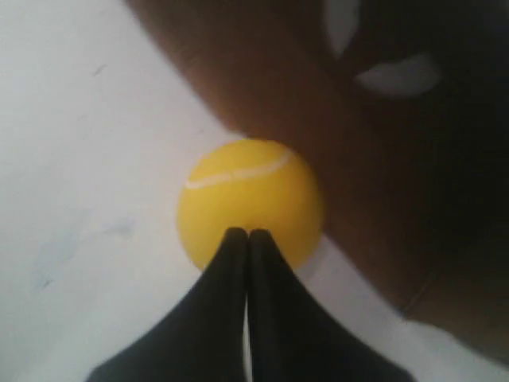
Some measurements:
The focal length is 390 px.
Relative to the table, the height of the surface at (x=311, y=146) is 0 millimetres.
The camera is 173 millimetres above the table.
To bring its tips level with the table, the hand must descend 52 millimetres.
